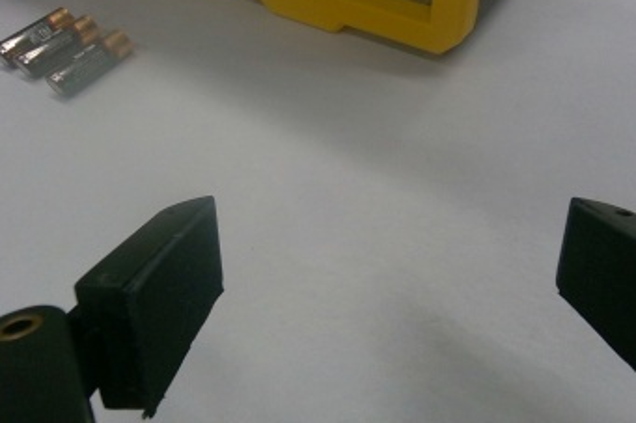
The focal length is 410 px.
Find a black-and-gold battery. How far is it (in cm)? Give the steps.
Position in the image: (49, 54)
Endpoints: (23, 71), (95, 26)
Size in the image = sqrt((95 - 23)**2 + (71 - 26)**2) = 85 px
Actual size ~ 4.7 cm
Distance from the camera = focal length * actual size / size in the image = 410 * 4.7 / 85 = 22.7 cm
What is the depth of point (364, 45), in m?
0.231
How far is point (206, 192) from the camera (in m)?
0.175
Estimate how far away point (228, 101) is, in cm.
21.0
